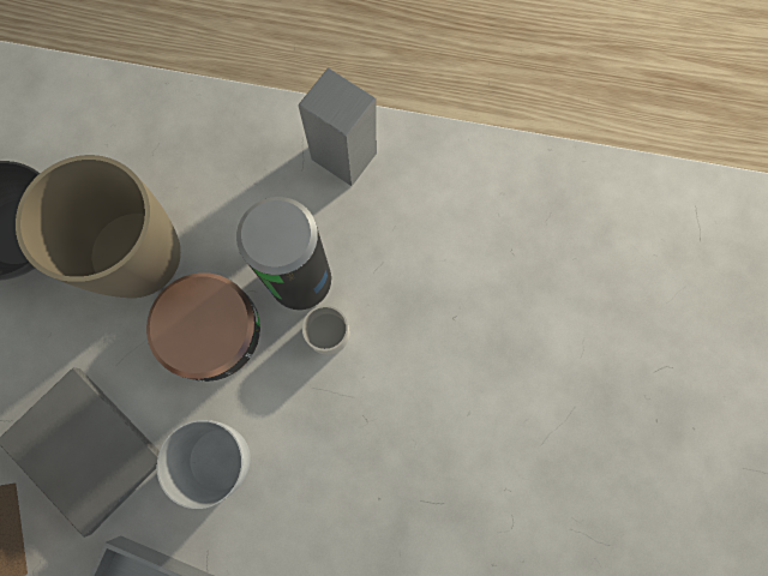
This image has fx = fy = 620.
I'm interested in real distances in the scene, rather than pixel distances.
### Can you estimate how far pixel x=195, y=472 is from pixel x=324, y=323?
About 16 cm

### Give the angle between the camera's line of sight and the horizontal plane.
About 77°

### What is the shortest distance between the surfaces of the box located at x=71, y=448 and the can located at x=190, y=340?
About 5 cm

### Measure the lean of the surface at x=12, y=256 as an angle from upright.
About 90°

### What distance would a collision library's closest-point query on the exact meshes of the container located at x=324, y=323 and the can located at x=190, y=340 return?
About 4 cm

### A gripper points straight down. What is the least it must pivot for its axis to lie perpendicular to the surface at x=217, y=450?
About 0°

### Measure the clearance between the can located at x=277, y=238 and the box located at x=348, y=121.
About 7 cm

